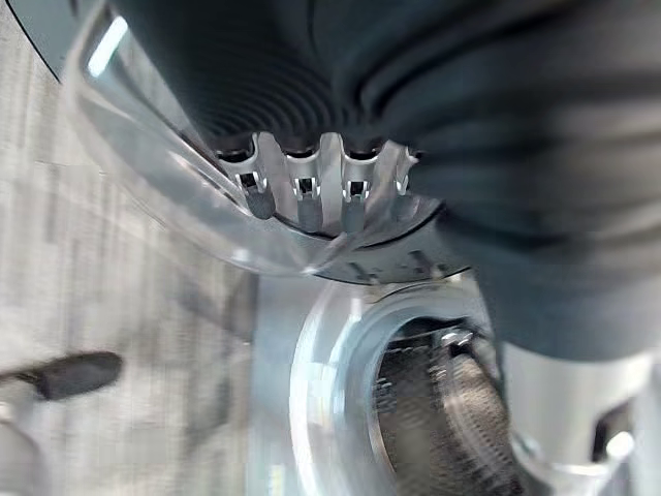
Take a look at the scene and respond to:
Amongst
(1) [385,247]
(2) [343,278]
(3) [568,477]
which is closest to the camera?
(3) [568,477]

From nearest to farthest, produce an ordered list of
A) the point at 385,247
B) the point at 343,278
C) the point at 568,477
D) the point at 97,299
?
the point at 568,477
the point at 385,247
the point at 343,278
the point at 97,299

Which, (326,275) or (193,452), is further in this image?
(193,452)

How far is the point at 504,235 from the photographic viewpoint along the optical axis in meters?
0.056

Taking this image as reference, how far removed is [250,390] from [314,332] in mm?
248

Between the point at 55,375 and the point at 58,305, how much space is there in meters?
0.099

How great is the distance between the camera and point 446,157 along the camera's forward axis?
0.061 m

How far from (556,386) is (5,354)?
2.019 ft

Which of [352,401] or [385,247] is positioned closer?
[385,247]

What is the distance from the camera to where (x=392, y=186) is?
20.9 cm

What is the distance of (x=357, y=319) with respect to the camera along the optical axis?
45.1 cm

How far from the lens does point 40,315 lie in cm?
45.5

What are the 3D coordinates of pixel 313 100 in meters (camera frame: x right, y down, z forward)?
(-0.005, -0.039, 0.075)

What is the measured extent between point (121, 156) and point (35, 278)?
360 millimetres

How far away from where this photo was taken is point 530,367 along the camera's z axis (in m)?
0.063

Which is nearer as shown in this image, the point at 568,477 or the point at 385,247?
the point at 568,477

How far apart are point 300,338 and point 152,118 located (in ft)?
1.180

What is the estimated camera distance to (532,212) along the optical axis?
5.1cm

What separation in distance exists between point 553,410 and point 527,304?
2.4cm

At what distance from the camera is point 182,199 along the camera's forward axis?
296 mm

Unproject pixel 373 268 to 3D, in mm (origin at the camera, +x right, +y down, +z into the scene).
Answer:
(40, -1, 349)

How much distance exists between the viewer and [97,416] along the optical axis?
0.488m

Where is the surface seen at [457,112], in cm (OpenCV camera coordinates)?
(2.0, -2.6, 5.3)
